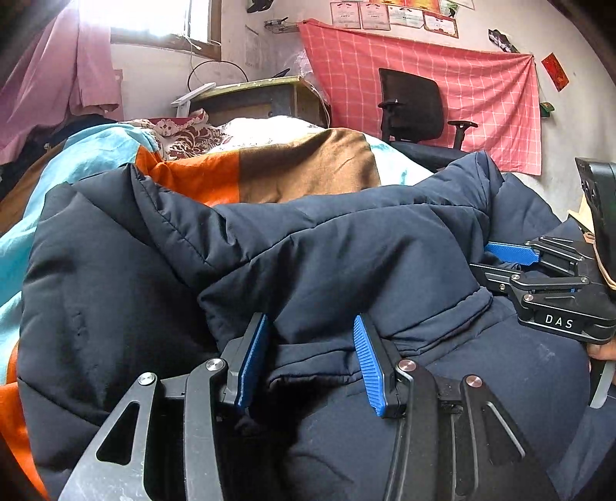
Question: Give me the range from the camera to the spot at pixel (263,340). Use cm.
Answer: 10 centimetres.

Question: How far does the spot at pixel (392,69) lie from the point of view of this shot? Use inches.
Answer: 43 inches.

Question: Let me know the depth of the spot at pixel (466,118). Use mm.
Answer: 1158 millimetres.

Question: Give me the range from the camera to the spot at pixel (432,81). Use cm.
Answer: 105 centimetres.

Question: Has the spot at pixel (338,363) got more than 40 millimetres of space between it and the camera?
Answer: Yes.

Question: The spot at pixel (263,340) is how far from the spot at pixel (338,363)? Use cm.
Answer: 4 centimetres.

